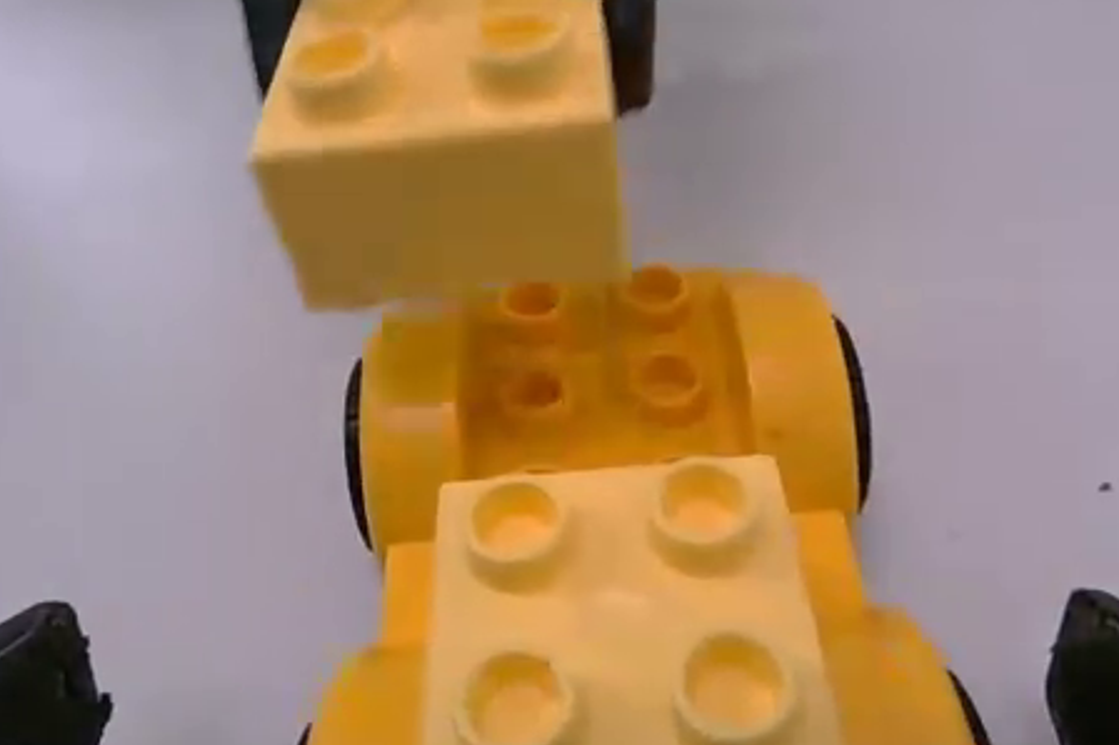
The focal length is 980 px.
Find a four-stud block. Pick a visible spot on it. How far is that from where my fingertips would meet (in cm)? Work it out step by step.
Where the fingertips would meet: pixel (572, 653), depth ≈ 9.5 cm
Four-stud block: pixel (443, 158), depth ≈ 8.6 cm
Ahead = object depth - fingertip depth = 8.6 - 9.5 = -0.9 cm
Right of the fingertips ≈ -1.1 cm
Down from the fingertips ≈ -4.7 cm
Straight-line distance = √(ahead² + right² + down²) = √((-0.9)² + (-1.1)² + (-4.7)²) = 4.9 cm
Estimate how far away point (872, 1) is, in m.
0.234
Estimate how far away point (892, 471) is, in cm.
13.7
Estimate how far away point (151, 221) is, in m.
0.197
